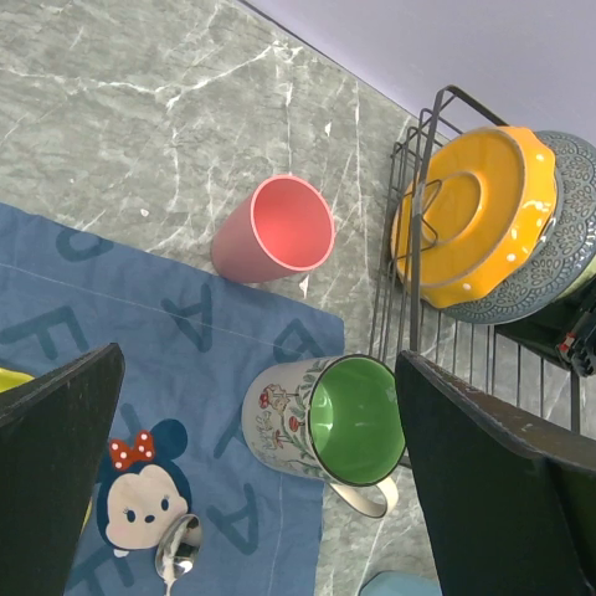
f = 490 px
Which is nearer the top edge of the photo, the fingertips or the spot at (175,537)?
the fingertips
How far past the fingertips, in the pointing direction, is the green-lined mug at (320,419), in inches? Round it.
5
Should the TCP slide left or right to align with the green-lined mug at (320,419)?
right
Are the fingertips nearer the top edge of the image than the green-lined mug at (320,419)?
yes
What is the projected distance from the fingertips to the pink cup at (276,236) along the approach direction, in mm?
248
